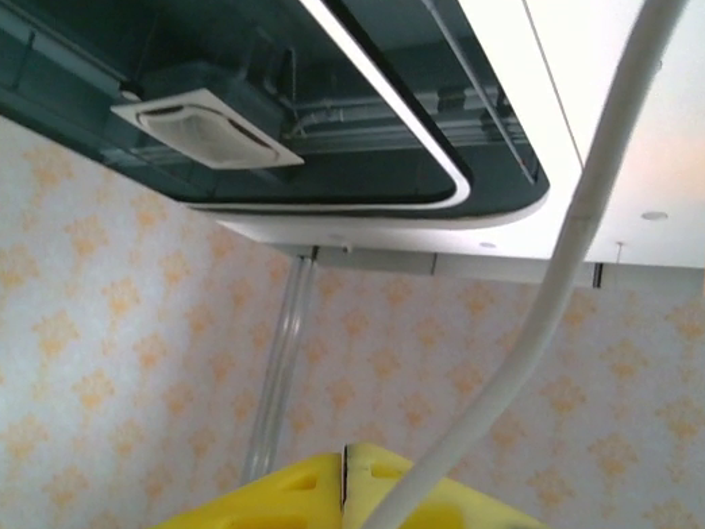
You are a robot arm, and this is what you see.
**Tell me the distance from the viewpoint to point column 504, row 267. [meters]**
The camera sees point column 504, row 267 at a depth of 4.257 m.

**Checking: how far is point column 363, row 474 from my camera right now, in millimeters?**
Point column 363, row 474 sits 78 mm from the camera.

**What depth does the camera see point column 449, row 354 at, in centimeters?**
Point column 449, row 354 has a depth from the camera of 82.9 cm.

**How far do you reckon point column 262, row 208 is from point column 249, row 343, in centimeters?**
In the real scene, point column 262, row 208 and point column 249, row 343 are separated by 346.3 cm, point to point.

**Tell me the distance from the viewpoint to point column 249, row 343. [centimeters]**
The distance from the camera to point column 249, row 343 is 91.3 cm.

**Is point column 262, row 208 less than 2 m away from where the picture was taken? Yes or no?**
no

